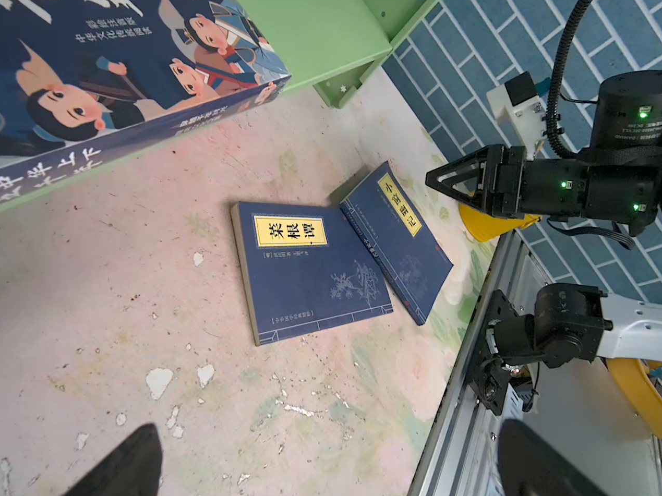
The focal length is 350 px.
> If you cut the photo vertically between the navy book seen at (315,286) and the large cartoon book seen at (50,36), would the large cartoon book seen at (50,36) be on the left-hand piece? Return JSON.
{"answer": "yes"}
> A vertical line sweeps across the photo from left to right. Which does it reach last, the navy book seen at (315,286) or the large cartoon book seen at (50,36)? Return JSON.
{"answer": "the navy book"}
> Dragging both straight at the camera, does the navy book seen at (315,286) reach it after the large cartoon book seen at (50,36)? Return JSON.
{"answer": "yes"}
